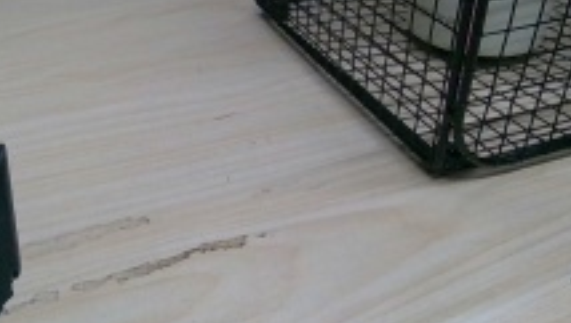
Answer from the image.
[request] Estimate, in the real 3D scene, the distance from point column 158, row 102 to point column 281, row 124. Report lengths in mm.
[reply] approximately 67 millimetres
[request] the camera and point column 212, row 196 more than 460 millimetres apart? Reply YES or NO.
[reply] NO
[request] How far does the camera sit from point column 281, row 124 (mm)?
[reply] approximately 280 millimetres
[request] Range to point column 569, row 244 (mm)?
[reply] approximately 218 millimetres
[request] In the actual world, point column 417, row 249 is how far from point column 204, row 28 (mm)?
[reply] approximately 223 millimetres
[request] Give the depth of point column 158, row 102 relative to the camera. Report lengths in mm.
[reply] approximately 296 millimetres
